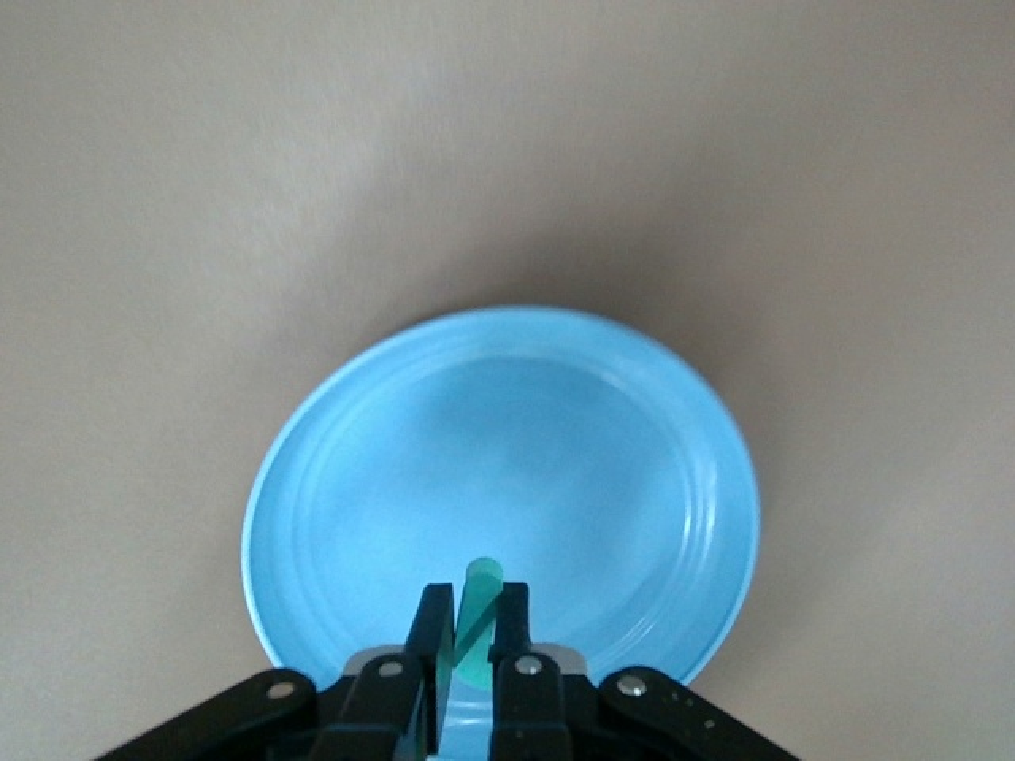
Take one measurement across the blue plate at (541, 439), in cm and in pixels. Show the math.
Real size ~ 18.5 cm
Opposite edges: (251, 499), (756, 492)
Size in pixels = sqrt((756 - 251)**2 + (499 - 492)**2) = 505 px
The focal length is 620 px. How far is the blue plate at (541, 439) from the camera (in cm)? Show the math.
Depth = focal length * real size / size in pixels = 620 * 18.5 / 505 = 22.7 cm
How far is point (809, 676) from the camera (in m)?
0.30
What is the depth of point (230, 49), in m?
0.20
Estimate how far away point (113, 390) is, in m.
0.22
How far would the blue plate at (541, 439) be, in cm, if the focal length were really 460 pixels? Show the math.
Depth = focal length * real size / size in pixels = 460 * 18.5 / 505 = 16.9 cm
